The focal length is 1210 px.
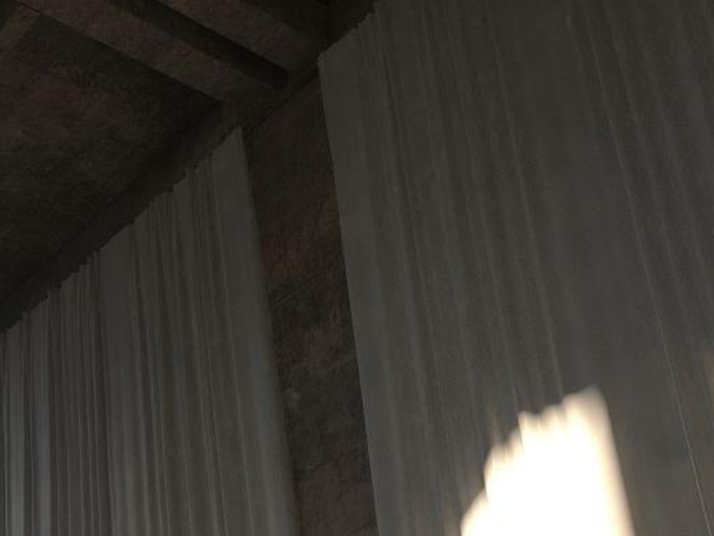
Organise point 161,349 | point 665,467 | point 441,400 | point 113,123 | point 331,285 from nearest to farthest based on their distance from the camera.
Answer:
point 665,467 < point 441,400 < point 331,285 < point 161,349 < point 113,123

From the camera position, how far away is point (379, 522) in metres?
9.02

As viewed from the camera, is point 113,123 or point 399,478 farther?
point 113,123

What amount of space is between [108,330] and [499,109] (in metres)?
5.22

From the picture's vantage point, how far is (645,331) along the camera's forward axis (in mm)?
7925

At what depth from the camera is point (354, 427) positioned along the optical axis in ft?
32.2

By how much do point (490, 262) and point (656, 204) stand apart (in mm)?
1337

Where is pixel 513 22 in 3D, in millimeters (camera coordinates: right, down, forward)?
(1150, -1794, 9739)

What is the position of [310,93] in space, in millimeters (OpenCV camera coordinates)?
(-443, -1583, 11674)

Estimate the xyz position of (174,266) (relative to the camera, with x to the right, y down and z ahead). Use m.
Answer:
(-1.82, -0.02, 12.18)

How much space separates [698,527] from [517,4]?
172 inches

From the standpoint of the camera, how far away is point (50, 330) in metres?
13.8

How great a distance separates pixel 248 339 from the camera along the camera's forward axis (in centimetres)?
1095

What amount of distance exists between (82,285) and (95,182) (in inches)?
44.9

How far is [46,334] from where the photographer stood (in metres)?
13.8

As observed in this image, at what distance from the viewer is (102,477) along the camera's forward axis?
12.0 metres

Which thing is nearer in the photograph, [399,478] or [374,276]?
[399,478]

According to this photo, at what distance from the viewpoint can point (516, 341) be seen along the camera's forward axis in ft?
28.3

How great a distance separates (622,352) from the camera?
7992 mm

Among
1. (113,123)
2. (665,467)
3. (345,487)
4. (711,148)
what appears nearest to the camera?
(665,467)

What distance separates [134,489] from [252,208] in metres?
2.92

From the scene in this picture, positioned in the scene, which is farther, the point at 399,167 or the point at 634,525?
the point at 399,167

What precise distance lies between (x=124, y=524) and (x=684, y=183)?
6240 mm
